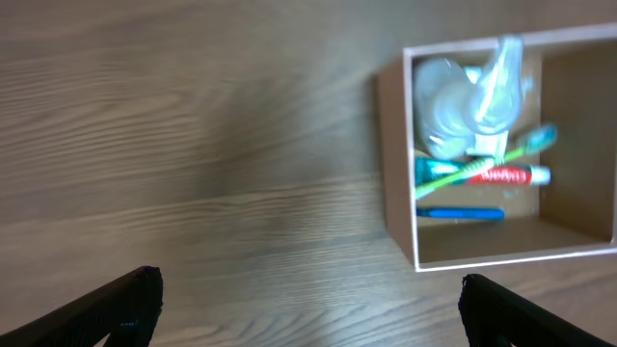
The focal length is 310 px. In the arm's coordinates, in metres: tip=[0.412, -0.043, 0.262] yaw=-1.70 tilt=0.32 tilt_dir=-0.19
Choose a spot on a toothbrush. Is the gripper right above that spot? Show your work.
Toothbrush: pixel (538, 140)
Going straight down, the gripper lands at: (303, 171)
Gap right in the picture: about 0.254 m
Gap up in the picture: about 0.040 m
Picture right, in the arm's axes = (cos(yaw), sin(yaw)) = (cos(-1.70), sin(-1.70)) = (-0.129, -0.992)
Picture up, in the arm's axes = (-sin(yaw), cos(yaw)) = (0.992, -0.129)
Move = gap right * picture right + gap up * picture up = 0.254 * (-0.129, -0.992) + 0.040 * (0.992, -0.129) = (0.007, -0.257) m
New position = tip + move = (0.412, -0.043) + (0.007, -0.257) = (0.419, -0.300) m
Length of the move = sqrt(0.007^2 + (-0.257)^2) = 0.257 m
Lined up (within 0.02 m)? 0.257 >= 0.02, so no
